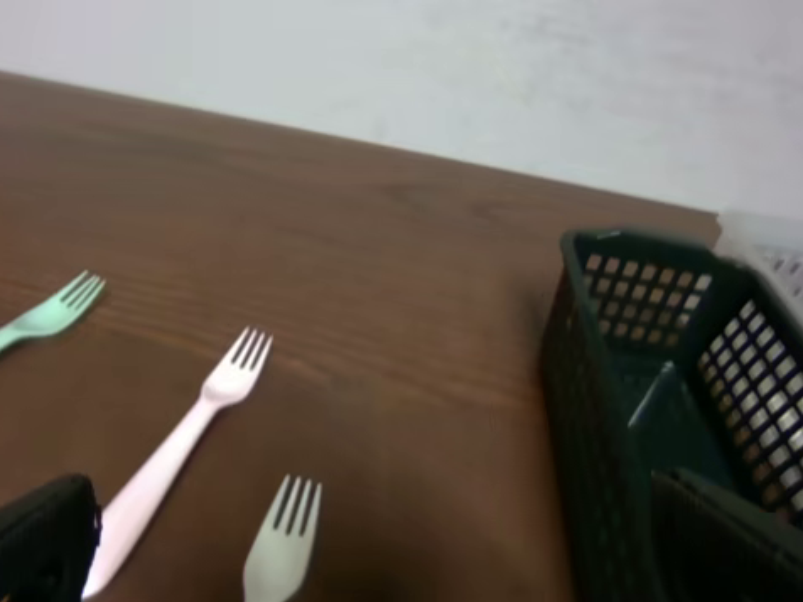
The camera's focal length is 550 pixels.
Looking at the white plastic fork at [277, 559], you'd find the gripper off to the right in this shot.
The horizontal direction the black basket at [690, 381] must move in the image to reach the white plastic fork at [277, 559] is left.
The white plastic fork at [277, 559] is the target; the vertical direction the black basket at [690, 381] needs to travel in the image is down.
